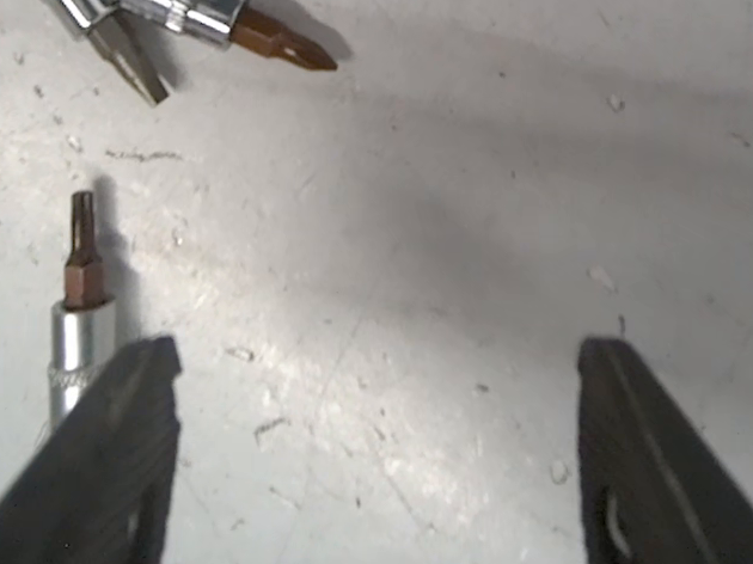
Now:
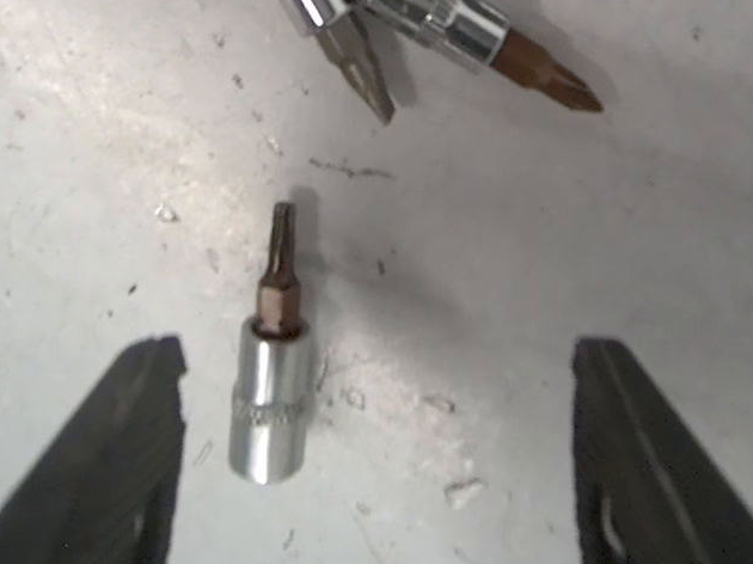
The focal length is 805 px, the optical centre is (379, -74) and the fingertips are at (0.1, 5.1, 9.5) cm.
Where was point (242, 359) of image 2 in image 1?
[55, 336]
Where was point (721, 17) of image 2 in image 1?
out of view
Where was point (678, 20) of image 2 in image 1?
out of view
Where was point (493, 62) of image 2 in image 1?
[231, 38]
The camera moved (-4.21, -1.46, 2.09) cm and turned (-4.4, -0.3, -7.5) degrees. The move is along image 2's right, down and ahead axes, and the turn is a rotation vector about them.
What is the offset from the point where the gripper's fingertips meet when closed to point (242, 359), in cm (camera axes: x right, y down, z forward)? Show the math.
Match in image 1: (55, 336)
Lens distortion: small
Without the rotation = (55, 336) rotated by (4.4, 0.3, 7.5) degrees = (25, 217)
Parallax in x = 25 - 242 = -217 px
Pixels from centre = 25 - 379 = -354 px
Depth = (focal length * move right - pixels from centre * move ahead) / parallax = (805 * (-4.21) - (-354) * 2.09) / (-217) = (-3389.05 - (-739.86)) / (-217) = -2649.19 / (-217) = 12.2 cm
Right of the camera ≈ -2.1 cm
Down from the camera ≈ 6.1 cm
Offset = (right, down, depth) - fingertips = (-2.1, 6.1, 12.2) - (0.1, 5.1, 9.5) = (-2.2, 1.0, 2.7) cm
Between the fingers? no
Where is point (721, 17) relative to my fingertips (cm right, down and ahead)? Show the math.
Match in image 1: out of view, so can't triangulate
Depth ≈ 12.2 cm
Right of the camera = (x - centre x) * depth / focal length = (721 - 379) * 12.2 / 805 = 5.2 cm
Down from the camera = (y - centre y) * depth / focal length = (17 - (-74)) * 12.2 / 805 = 1.4 cm
Offset = (right, down, depth) - fingertips = (5.2, 1.4, 12.2) - (0.1, 5.1, 9.5) = (5.1, -3.7, 2.7) cm
Between the fingers? no
